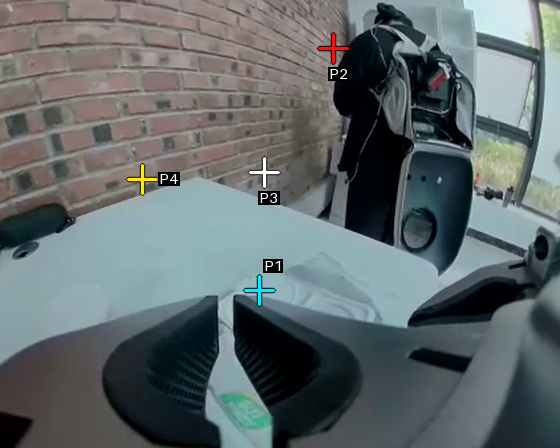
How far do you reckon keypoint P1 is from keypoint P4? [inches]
17.4
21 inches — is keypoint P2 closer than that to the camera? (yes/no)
no
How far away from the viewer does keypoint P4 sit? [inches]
16.9
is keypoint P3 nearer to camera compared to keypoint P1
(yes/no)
no
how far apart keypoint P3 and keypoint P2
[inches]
49.8
